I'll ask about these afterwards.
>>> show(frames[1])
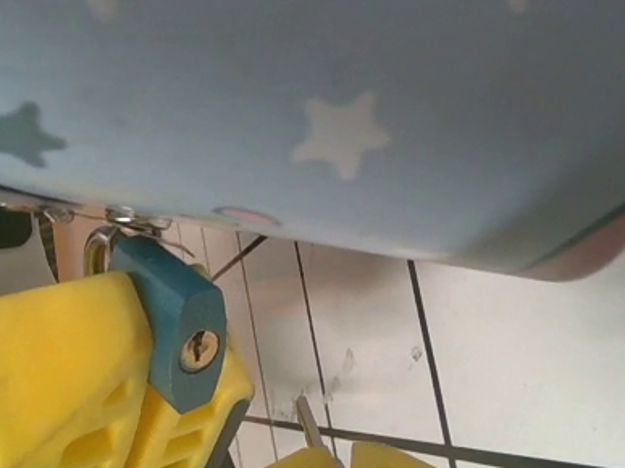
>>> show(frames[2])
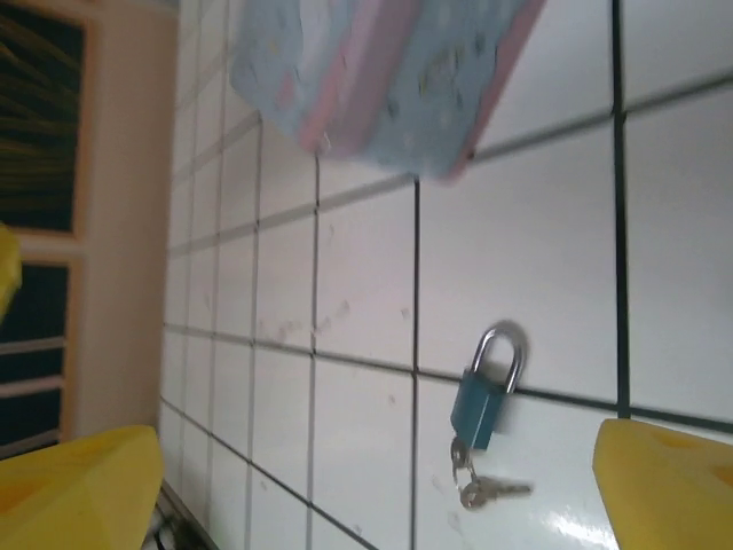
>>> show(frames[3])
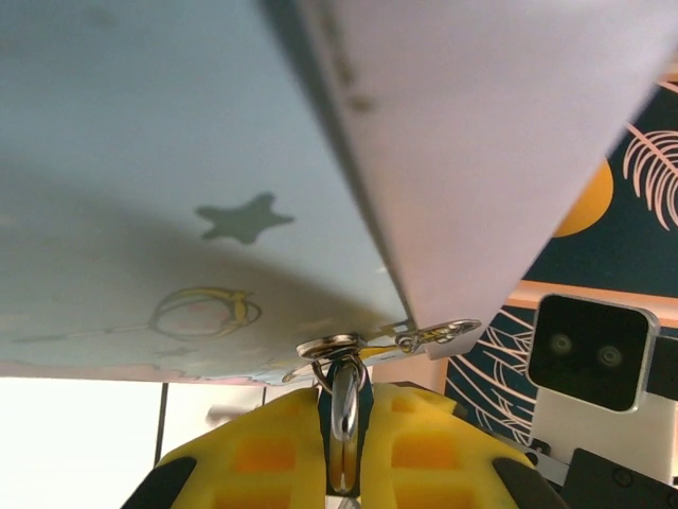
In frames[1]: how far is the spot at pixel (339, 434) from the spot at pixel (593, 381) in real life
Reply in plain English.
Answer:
The spot at pixel (593, 381) and the spot at pixel (339, 434) sit about 15.7cm from each other.
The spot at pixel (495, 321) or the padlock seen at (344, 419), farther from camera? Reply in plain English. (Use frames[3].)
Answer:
Ranking the spot at pixel (495, 321) and the padlock seen at (344, 419) by depth, the farther comes out as the spot at pixel (495, 321).
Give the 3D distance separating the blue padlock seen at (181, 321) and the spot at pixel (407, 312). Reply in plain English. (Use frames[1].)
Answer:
Going straight from the blue padlock seen at (181, 321) to the spot at pixel (407, 312) covers 10.9cm.
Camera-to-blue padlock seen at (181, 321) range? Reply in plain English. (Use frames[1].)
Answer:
The range from the camera to the blue padlock seen at (181, 321) is 10.9cm.
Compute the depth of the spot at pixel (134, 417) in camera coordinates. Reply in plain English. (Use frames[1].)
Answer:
The depth of the spot at pixel (134, 417) is 12.1cm.
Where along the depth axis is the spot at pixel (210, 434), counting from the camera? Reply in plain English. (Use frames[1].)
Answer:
The spot at pixel (210, 434) sits 14.5cm from the camera.
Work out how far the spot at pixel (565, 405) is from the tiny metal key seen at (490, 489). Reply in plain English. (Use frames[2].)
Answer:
As the crow flies, the spot at pixel (565, 405) to the tiny metal key seen at (490, 489) is 5.2cm.
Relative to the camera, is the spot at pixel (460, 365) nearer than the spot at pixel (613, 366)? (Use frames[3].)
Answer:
no
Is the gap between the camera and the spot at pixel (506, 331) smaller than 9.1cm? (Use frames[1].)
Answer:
no
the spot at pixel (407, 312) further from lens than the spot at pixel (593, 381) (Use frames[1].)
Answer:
yes
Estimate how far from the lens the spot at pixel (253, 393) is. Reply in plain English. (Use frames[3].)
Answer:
The picture puts the spot at pixel (253, 393) at a depth of 25.3cm.
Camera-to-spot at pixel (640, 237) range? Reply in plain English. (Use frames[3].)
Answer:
Along the camera's viewing axis, the spot at pixel (640, 237) is 60.2cm out.
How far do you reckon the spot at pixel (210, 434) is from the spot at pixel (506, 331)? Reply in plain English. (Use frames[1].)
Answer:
The actual distance between the spot at pixel (210, 434) and the spot at pixel (506, 331) is close to 7.6cm.
